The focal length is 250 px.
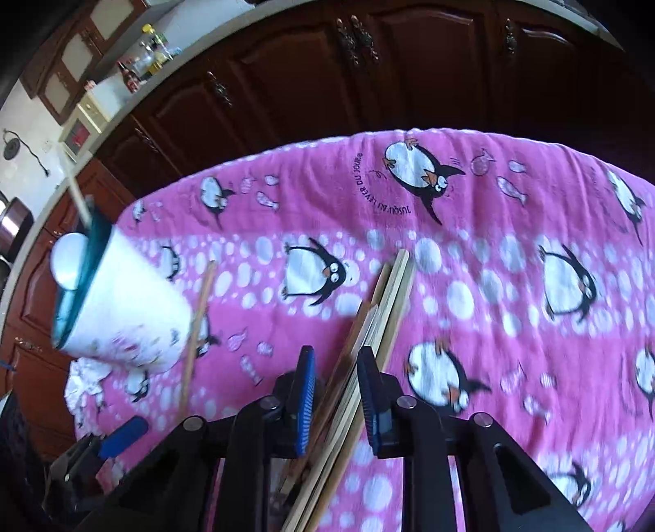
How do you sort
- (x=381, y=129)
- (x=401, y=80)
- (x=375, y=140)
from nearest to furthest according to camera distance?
1. (x=375, y=140)
2. (x=401, y=80)
3. (x=381, y=129)

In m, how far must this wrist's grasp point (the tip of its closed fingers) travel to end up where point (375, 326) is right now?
0.035

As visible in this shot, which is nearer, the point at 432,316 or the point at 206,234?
the point at 432,316

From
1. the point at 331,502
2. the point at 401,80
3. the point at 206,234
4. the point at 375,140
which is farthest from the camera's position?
the point at 401,80

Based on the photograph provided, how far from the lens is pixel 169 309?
7.35 inches

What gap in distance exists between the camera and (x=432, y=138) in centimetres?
14.3

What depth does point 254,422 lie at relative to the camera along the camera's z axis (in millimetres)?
66

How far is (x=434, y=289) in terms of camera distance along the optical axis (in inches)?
5.98

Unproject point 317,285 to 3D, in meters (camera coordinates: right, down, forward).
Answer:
(-0.009, -0.004, 0.182)

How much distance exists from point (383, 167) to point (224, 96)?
741mm

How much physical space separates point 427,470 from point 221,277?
0.718ft

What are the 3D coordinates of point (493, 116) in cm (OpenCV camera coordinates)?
(48.8, -52.3, 50.0)

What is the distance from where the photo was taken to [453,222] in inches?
5.88

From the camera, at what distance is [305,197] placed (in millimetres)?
188

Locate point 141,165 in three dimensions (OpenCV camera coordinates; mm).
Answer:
(-817, -546, 769)

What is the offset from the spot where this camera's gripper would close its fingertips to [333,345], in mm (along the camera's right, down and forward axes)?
(1, -2, 29)

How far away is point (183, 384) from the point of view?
0.592 feet

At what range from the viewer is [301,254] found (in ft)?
0.641

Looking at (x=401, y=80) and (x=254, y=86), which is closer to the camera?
(x=401, y=80)

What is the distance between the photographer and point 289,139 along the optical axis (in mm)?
717

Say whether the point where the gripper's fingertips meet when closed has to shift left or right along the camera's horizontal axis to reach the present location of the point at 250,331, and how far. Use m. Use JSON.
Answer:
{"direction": "left", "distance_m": 0.061}

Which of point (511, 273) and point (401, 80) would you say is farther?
point (401, 80)

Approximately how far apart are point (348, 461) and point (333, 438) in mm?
18

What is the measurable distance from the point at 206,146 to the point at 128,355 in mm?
867

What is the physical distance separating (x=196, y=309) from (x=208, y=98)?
29.67 inches

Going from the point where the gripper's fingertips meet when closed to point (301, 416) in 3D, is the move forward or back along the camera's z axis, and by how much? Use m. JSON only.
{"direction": "back", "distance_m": 0.057}

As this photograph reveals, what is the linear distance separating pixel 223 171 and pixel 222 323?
0.149 metres
